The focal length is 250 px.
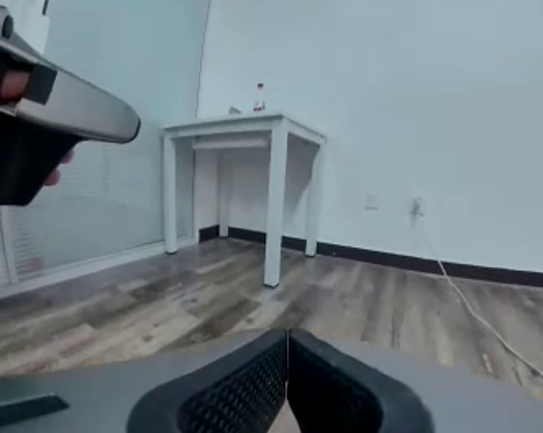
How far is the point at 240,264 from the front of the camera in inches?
53.40

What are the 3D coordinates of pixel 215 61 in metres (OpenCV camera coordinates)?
(-0.416, -1.110, 1.591)

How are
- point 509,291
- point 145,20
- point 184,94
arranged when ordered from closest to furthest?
point 509,291, point 145,20, point 184,94

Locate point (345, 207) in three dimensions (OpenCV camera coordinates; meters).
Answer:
(0.447, -0.054, 1.456)

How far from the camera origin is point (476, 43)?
3.005 feet

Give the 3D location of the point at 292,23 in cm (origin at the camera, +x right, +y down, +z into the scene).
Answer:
(12.6, -130.7, 141.3)

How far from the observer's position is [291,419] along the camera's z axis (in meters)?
0.44

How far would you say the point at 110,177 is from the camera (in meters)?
1.18

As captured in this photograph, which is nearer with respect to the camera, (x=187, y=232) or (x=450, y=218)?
(x=450, y=218)

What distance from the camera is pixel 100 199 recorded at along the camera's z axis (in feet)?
3.74

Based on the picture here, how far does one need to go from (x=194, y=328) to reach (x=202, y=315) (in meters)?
0.08

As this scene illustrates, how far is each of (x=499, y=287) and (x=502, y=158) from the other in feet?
2.28

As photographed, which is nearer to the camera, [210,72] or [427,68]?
[427,68]

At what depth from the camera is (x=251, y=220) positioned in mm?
1795

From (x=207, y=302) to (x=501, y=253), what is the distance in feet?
4.95

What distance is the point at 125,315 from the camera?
773 millimetres

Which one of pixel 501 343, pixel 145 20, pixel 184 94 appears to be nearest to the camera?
pixel 501 343

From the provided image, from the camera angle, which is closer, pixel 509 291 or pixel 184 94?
pixel 509 291

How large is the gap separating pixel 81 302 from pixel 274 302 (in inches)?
29.59

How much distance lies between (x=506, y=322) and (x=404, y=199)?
801 mm

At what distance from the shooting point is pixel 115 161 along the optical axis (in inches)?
46.55

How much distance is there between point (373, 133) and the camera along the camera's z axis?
131.0cm

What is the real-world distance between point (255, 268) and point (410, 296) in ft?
2.59
